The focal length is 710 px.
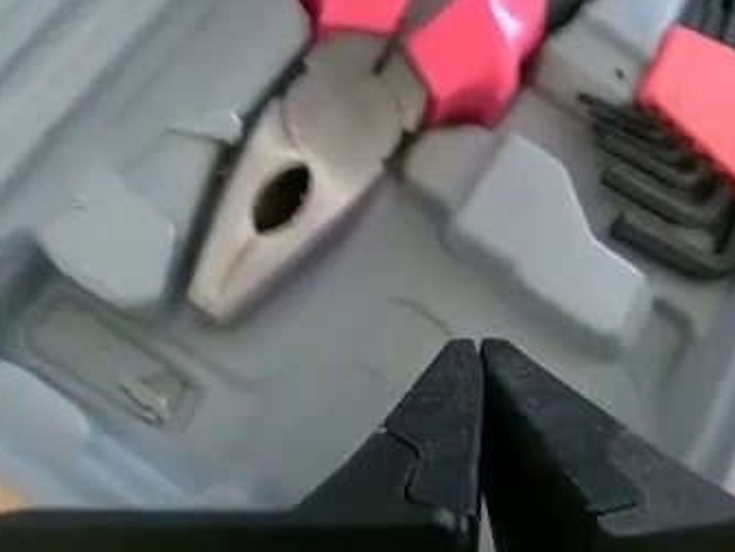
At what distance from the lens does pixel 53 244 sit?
0.363 feet

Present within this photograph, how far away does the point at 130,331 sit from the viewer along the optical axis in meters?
0.116

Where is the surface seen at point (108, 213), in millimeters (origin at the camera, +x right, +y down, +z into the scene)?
(-41, -10, 113)

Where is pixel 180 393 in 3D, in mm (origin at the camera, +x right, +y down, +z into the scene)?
(-30, 19, 115)

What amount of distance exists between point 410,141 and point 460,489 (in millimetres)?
75

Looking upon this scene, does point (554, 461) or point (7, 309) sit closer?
point (554, 461)

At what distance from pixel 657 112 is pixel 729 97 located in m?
0.015

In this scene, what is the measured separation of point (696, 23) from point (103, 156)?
0.114m

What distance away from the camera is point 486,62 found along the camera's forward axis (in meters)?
0.122

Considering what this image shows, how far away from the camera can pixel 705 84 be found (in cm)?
12.9

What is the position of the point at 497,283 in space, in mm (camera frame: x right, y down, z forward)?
(23, 1, 123)

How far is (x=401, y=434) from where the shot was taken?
0.075m

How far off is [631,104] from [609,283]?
3.5 cm

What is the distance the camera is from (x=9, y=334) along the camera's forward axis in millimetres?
114

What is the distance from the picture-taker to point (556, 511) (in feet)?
0.217

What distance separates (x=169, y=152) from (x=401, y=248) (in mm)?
42

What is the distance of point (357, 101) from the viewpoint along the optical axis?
120 millimetres

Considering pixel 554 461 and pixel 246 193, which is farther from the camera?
pixel 246 193

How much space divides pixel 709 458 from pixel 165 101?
4.24 inches

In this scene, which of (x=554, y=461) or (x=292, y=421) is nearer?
(x=554, y=461)

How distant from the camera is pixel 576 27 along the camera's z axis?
13.1 centimetres
